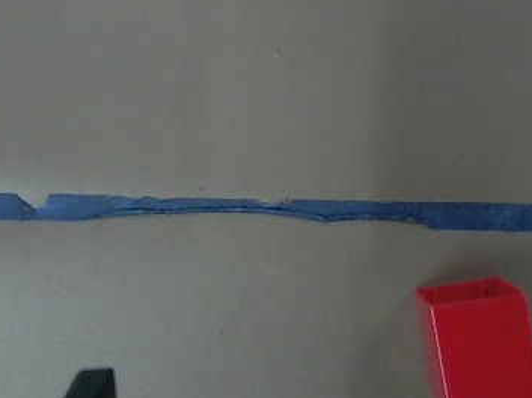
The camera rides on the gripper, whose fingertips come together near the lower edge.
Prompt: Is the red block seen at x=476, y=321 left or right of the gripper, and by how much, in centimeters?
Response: 5.2 cm right

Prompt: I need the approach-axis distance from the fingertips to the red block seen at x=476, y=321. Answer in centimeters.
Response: 6.0 cm

